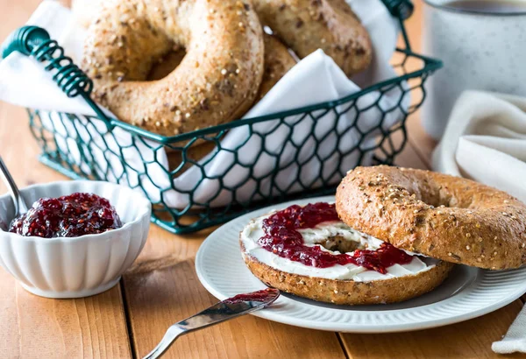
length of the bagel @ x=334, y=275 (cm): 10
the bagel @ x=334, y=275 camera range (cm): 51
